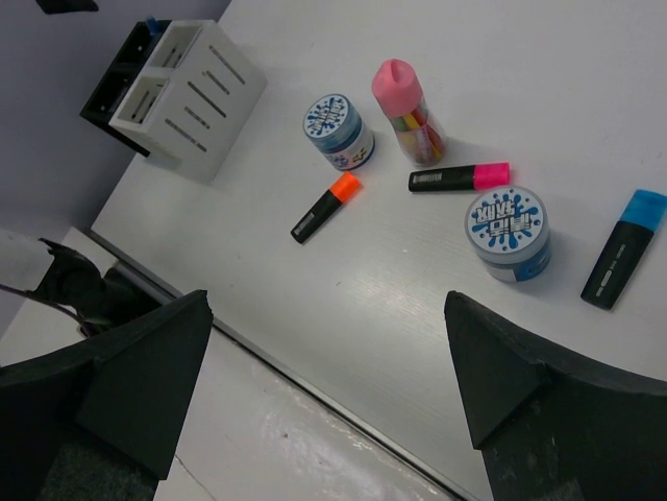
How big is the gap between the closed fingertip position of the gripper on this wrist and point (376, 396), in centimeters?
27.9

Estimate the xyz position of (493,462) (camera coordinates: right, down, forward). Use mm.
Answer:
(38, 54, 101)

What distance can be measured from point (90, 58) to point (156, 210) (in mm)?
309

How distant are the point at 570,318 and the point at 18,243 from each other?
0.580 metres

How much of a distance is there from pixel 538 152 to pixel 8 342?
921mm

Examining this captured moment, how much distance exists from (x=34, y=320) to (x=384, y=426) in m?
0.689

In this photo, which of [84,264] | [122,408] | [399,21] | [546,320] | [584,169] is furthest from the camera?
[399,21]

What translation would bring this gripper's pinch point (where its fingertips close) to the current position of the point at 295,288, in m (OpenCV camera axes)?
(-0.050, 0.030, 0.340)

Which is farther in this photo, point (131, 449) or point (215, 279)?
point (215, 279)

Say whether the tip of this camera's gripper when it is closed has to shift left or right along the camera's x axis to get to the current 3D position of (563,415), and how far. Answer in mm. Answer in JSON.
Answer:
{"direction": "right", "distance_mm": 43}

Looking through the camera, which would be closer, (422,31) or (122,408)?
(122,408)

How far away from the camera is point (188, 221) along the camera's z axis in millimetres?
633

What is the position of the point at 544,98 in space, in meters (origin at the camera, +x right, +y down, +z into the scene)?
(0.213, -0.157, 0.427)

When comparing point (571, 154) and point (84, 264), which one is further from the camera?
point (84, 264)

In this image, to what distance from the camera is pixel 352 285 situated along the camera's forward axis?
0.453 meters

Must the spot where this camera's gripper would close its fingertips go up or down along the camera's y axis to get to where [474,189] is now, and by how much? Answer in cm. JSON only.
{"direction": "up", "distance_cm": 7.9}

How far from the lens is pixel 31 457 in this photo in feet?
0.216

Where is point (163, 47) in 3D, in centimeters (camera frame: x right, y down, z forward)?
(-27.0, -30.1, 61.0)

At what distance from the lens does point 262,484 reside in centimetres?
41.3

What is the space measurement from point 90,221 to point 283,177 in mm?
482

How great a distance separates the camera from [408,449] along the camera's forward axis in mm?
365

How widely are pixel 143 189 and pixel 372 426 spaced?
583 millimetres

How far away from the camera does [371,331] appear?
42.3cm

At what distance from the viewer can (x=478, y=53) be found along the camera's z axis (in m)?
0.488

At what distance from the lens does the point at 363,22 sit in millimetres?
612

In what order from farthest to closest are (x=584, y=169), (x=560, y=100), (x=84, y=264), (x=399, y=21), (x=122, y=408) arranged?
(x=399, y=21) > (x=84, y=264) > (x=560, y=100) > (x=584, y=169) > (x=122, y=408)

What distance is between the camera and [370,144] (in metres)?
0.500
